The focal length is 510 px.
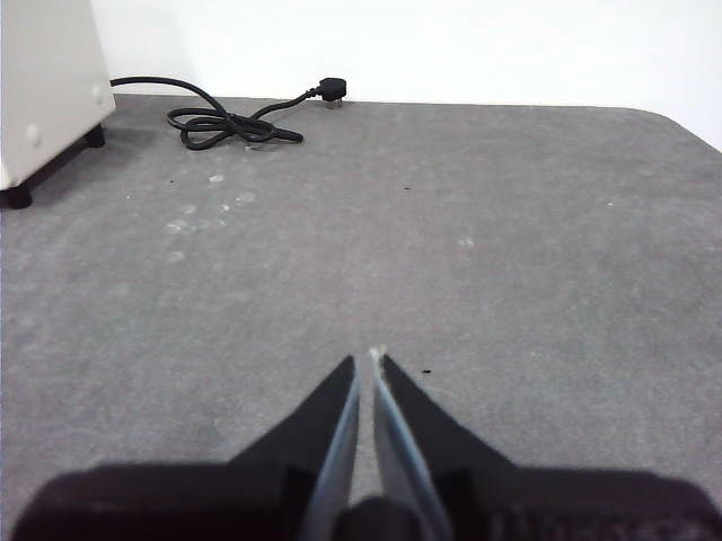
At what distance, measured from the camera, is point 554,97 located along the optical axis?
728 millimetres

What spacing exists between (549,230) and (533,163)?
0.146m

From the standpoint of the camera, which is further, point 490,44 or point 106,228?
point 490,44

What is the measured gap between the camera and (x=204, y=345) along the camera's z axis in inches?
11.90

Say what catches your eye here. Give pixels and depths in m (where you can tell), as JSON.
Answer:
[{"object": "oven", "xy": [45, 86], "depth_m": 0.436}, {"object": "cord", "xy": [227, 118]}]

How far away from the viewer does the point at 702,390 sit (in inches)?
11.39

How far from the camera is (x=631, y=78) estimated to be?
70.8cm

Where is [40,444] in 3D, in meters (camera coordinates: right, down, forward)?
(-0.157, 0.084, 0.242)

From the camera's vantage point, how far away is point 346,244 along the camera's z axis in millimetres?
405

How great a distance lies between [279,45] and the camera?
27.06 inches

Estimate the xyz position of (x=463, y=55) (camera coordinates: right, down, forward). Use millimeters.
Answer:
(127, -290, 694)

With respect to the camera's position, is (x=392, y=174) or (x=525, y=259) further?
(x=392, y=174)

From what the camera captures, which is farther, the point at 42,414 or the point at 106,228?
the point at 106,228

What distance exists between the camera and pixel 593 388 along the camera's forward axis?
0.287 meters

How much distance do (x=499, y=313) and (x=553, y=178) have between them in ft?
0.803

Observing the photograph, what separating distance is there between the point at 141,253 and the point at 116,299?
57mm

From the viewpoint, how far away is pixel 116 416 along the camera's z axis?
10.15 inches

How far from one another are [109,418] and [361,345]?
5.45 inches
